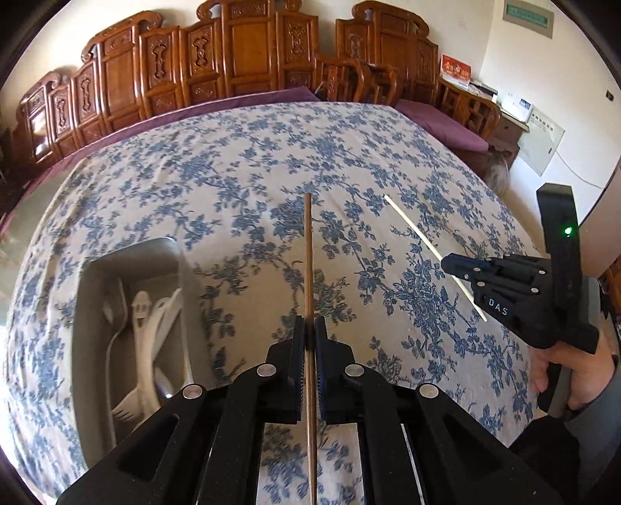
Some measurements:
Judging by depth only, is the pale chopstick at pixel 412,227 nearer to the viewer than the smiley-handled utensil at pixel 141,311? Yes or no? No.
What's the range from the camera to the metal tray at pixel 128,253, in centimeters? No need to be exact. ~18 centimeters.
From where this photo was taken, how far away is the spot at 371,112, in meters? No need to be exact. ~0.55 meters.
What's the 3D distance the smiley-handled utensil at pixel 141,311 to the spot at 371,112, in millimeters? ~678 millimeters.
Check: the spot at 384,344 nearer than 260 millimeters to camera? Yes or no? Yes.
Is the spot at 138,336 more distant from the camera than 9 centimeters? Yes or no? Yes.
